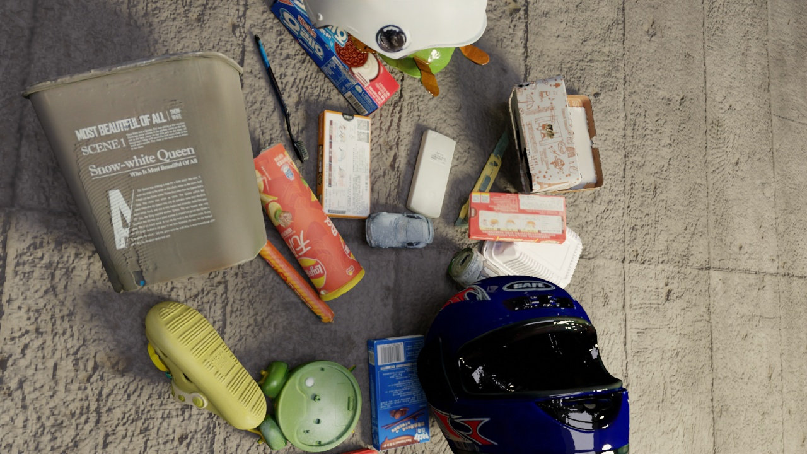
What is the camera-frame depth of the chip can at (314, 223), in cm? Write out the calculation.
Edges: (258, 155), (347, 291)
True span across the view ≈ 22.1 cm
Apparent span = √((347 − 258)² + (291 − 155)²) = 163 px
Focal length ≈ 580 px
Distance = focal length × true span ÷ apparent span = 580 × 22.1 ÷ 163 = 78.6 cm
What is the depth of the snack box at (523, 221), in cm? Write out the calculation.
Edges: (468, 215), (566, 219)
True span across the view ≈ 15.5 cm
Apparent span = √((566 − 468)² + (219 − 215)²) = 98 px
Distance = focal length × true span ÷ apparent span = 580 × 15.5 ÷ 98 = 91.7 cm
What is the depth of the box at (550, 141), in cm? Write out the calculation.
Edges: (544, 78), (563, 192)
True span across the view ≈ 19.9 cm
Apparent span = √((563 − 544)² + (192 − 78)²) = 116 px
Distance = focal length × true span ÷ apparent span = 580 × 19.9 ÷ 116 = 99.5 cm
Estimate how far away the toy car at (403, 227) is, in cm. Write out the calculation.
Edges: (364, 229), (433, 229)
True span across the view ≈ 10.3 cm
Apparent span = 433 − 364 = 69 px
Distance = focal length × true span ÷ apparent span = 580 × 10.3 ÷ 69 = 86.6 cm
